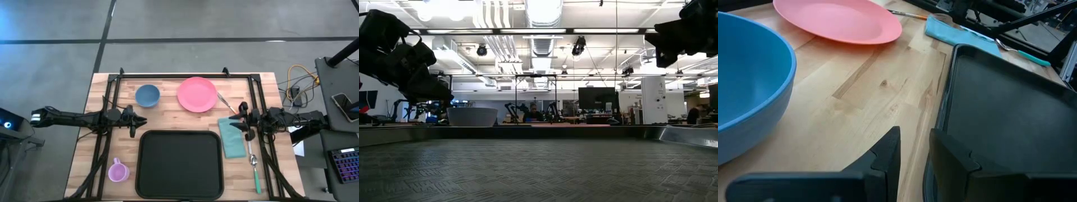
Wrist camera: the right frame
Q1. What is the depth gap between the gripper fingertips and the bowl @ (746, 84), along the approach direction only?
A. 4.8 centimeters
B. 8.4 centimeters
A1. B

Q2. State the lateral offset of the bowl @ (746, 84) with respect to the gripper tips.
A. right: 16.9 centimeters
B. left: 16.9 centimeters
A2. B

